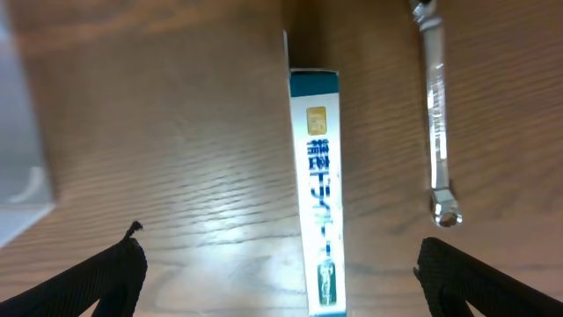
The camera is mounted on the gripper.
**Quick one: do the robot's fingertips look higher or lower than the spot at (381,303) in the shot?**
Higher.

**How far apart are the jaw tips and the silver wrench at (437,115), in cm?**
~15.2 cm.

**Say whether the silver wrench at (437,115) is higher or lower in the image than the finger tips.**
Higher.

